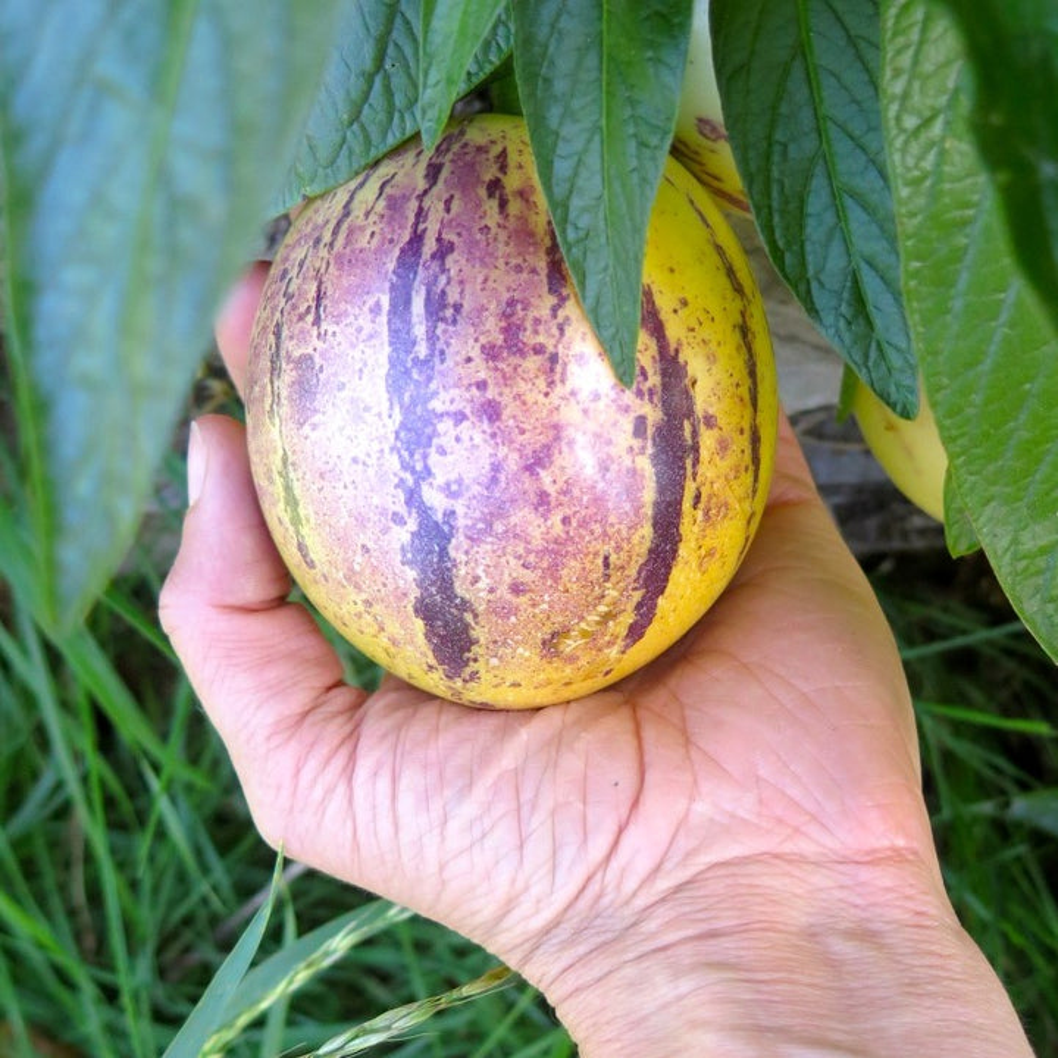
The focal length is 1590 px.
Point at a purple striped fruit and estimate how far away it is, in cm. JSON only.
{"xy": [503, 425], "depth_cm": 22.5}
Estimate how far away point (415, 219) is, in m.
0.232
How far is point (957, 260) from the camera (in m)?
0.179
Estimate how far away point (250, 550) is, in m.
0.282
